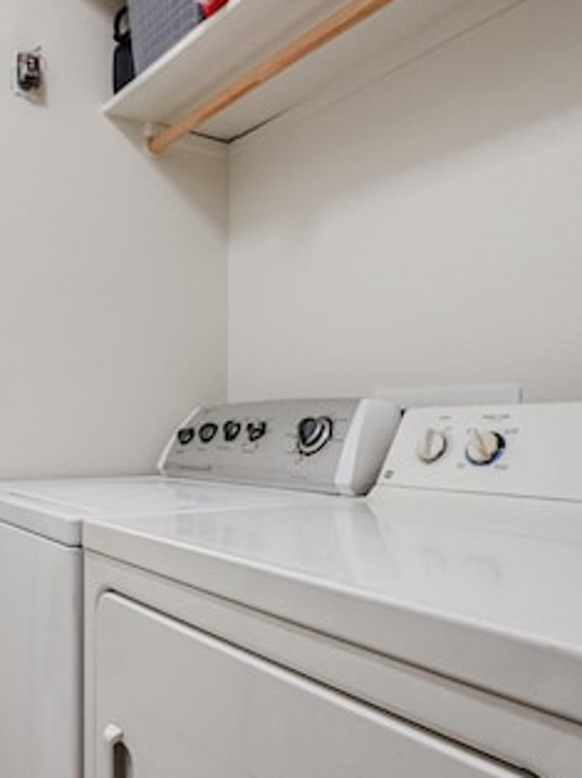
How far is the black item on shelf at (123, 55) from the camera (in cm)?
168.0
